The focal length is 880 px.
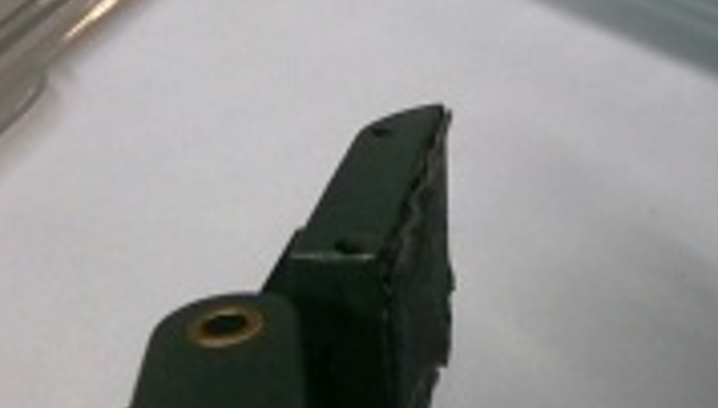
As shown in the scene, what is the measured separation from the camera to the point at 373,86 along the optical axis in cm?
15.5

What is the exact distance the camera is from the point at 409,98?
0.497 ft

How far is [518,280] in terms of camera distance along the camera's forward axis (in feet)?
0.421

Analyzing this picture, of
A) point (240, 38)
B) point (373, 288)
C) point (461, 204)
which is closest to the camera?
point (373, 288)

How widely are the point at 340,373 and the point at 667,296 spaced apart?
0.210 ft

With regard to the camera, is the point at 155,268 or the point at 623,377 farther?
the point at 155,268

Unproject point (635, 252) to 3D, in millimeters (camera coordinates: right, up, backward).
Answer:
(41, -7, -126)

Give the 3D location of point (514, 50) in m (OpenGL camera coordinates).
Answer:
(0.027, 0.027, -0.151)

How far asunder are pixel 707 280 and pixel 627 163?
0.91 inches

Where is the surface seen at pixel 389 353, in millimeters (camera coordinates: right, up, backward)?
(3, -12, -74)

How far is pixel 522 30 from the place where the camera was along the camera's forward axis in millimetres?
153

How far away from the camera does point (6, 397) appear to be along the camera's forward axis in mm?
141

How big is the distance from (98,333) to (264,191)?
0.031m

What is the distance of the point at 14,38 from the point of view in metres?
0.180

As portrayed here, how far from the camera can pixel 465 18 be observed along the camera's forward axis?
158 millimetres

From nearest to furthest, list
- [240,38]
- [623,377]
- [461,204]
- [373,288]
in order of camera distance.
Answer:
[373,288], [623,377], [461,204], [240,38]

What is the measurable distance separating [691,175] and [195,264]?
0.078 meters

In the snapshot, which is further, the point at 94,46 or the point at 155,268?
the point at 94,46

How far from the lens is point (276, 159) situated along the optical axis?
0.499 feet

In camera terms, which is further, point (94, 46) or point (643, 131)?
point (94, 46)

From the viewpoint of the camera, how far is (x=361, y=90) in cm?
15.5

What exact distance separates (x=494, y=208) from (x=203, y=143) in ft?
0.173

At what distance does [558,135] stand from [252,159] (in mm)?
51
